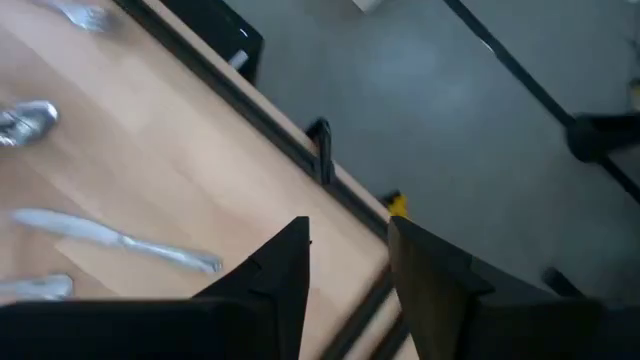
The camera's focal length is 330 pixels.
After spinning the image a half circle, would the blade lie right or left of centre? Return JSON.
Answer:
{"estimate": "right"}
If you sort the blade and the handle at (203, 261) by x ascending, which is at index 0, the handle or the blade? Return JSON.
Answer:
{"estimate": "the blade"}
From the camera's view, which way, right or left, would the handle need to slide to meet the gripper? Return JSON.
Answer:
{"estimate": "right"}
